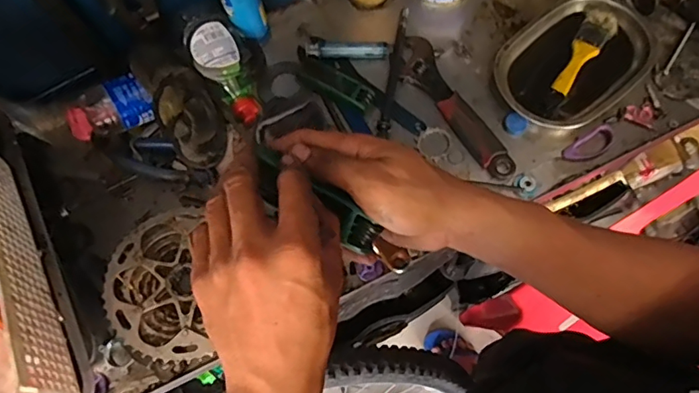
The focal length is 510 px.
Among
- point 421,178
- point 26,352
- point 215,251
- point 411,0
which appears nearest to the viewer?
point 215,251

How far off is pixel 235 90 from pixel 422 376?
1.830ft

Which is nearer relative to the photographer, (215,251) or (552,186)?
(215,251)

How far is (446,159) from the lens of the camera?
661 mm

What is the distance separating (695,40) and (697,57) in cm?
2.5

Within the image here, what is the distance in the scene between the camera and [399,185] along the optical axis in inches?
12.88

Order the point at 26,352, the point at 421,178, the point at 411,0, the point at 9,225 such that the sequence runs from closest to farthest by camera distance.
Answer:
the point at 421,178, the point at 26,352, the point at 9,225, the point at 411,0

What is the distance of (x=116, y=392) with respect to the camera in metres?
0.608

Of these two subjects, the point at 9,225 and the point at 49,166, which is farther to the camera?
the point at 49,166

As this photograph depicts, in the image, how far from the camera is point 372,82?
2.366 ft

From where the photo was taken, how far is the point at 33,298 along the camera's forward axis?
1.531 feet

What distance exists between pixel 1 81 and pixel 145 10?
20.4 cm

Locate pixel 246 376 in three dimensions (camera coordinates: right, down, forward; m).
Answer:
(-0.059, 0.104, 0.290)

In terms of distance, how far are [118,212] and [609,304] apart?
59.4 centimetres

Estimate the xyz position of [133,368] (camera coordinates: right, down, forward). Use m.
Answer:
(-0.263, 0.211, 0.617)

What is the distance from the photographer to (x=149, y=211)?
0.677 meters

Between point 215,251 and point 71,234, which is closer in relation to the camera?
point 215,251

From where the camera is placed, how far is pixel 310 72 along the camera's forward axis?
696 mm

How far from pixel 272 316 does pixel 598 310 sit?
255 mm

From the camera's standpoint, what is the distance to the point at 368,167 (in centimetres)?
33.4

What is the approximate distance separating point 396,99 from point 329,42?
0.414ft

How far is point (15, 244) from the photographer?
1.600 ft

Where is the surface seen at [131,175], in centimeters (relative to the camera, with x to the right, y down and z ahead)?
(-29.1, -2.7, 69.2)
